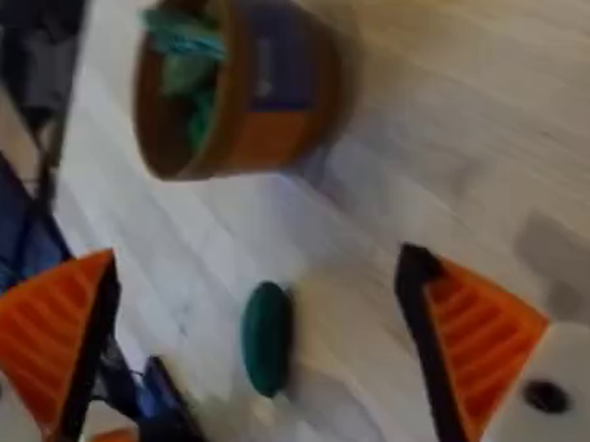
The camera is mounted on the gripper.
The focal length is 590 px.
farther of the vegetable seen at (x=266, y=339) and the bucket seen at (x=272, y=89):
the vegetable
